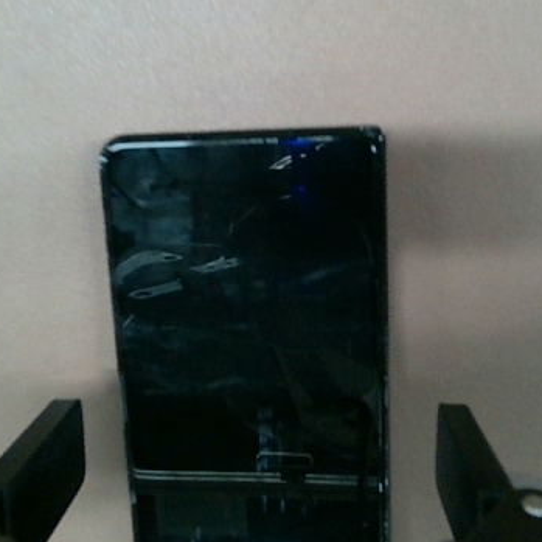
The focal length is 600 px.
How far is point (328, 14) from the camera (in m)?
0.152
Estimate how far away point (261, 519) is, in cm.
15.8
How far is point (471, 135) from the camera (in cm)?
15.8
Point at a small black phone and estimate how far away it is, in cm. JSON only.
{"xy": [247, 252], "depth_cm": 14.7}
